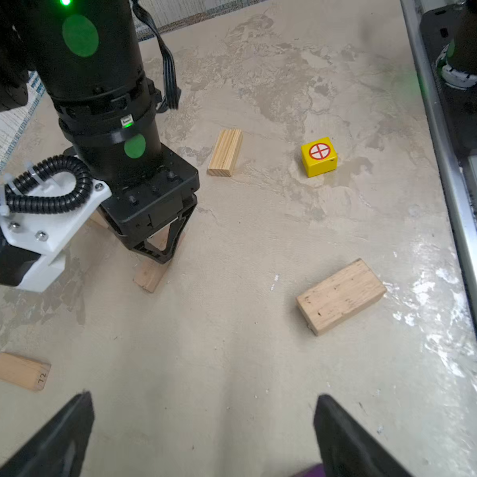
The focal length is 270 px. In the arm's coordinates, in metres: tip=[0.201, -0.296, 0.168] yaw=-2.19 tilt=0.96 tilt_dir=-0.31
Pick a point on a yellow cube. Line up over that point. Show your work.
Yellow cube: pixel (320, 156)
Spot straight below the gripper: (274, 369)
Gap right in the image ≈ 0.069 m
Gap up in the image ≈ 0.187 m
Image right, in the arm's axes = (cos(yaw), sin(yaw)) = (cos(-2.19), sin(-2.19)) = (-0.580, -0.814)
Image up, in the arm's axes = (-sin(yaw), cos(yaw)) = (0.814, -0.580)
Move = gap right × image right + gap up × image up = 0.069 × (-0.580, -0.814) + 0.187 × (0.814, -0.580) = (0.112, -0.165) m
Target = tip + move = (0.201, -0.296) + (0.112, -0.165) = (0.313, -0.461) m
Distance to move = √(0.112² + (-0.165)²) = 0.199 m
Already lined up (within 0.02 m)? 0.199 ≥ 0.02, so no
